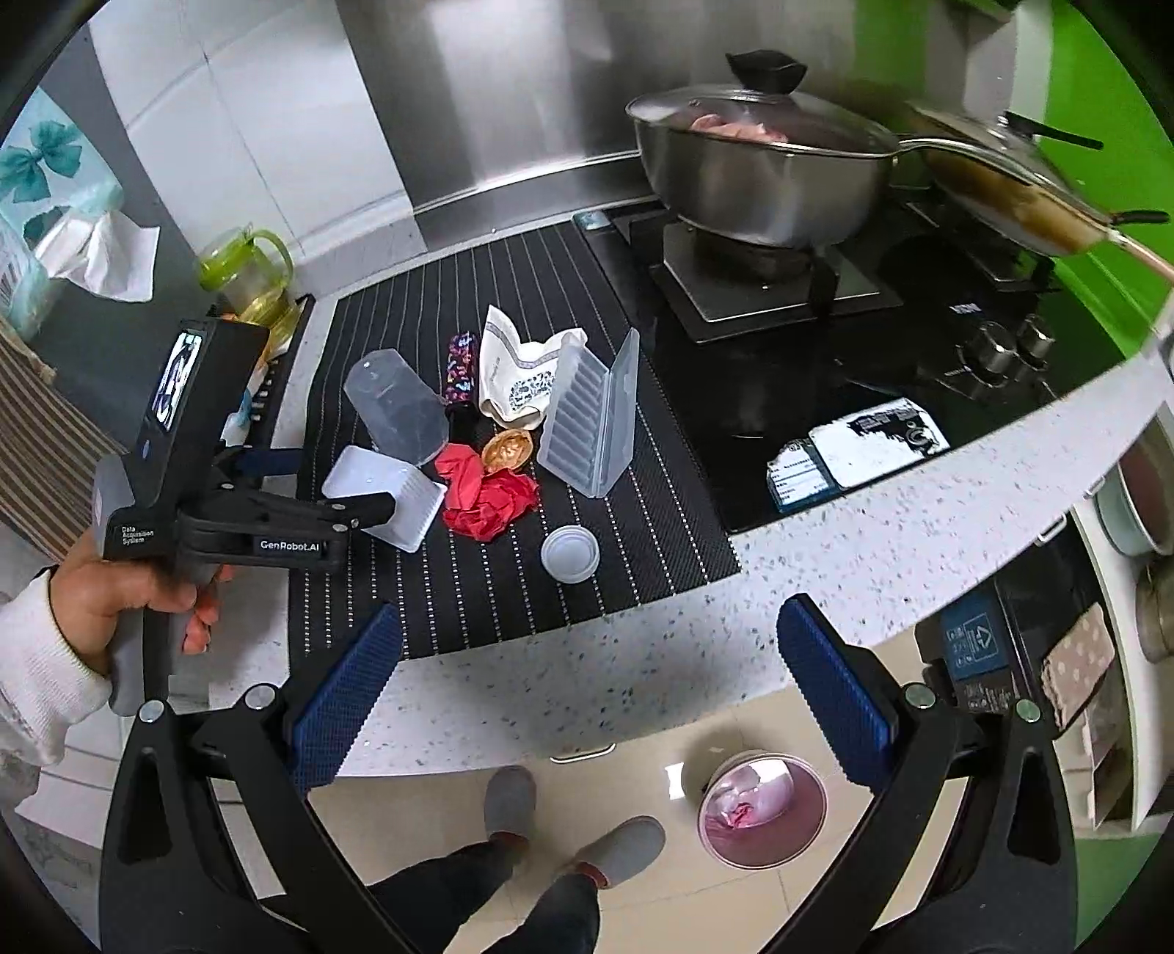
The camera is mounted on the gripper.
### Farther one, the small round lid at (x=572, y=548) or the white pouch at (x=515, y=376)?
The white pouch.

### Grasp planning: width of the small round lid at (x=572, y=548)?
0.033 metres.

